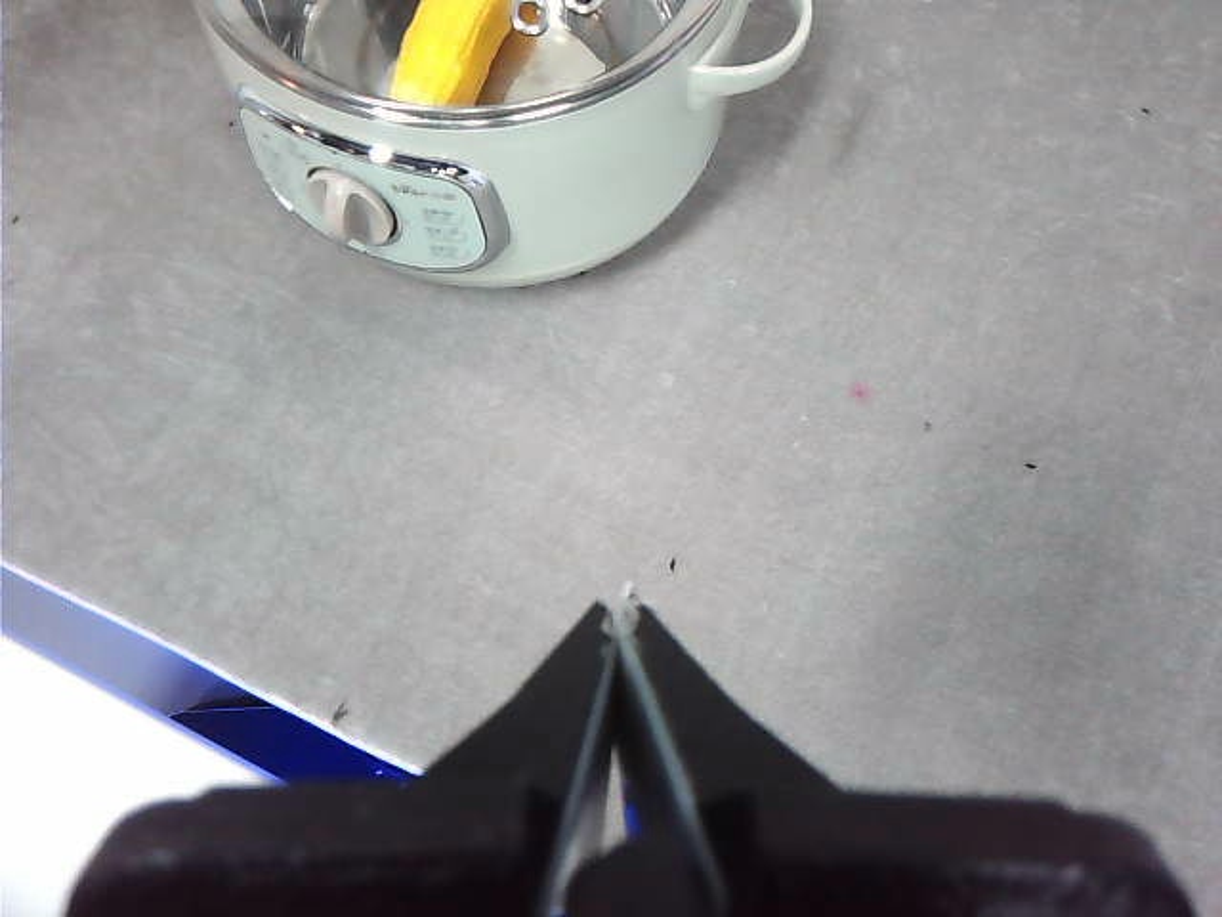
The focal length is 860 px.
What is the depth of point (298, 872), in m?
0.052
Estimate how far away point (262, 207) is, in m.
0.466
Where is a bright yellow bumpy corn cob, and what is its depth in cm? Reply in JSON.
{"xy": [451, 39], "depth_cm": 40.7}
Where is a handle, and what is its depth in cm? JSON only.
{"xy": [715, 81], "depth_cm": 35.9}
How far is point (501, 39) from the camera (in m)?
0.438
